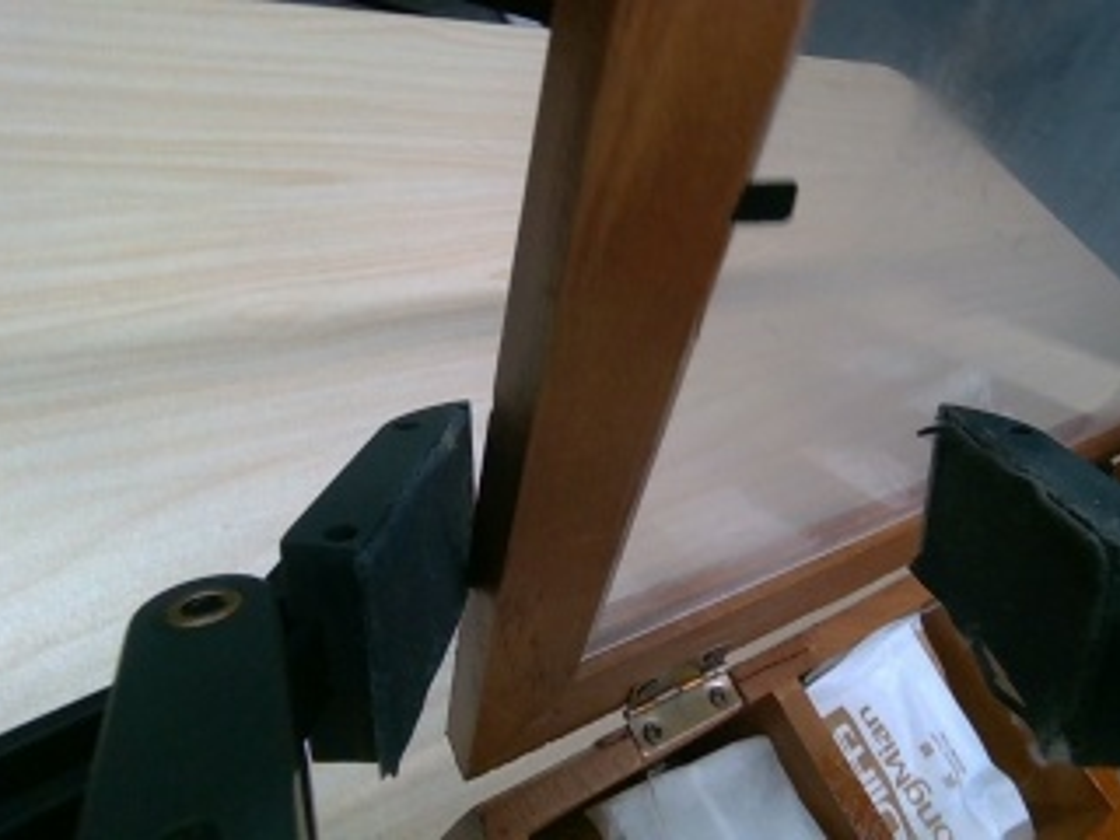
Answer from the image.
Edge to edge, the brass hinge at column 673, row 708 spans 1 centimeter.
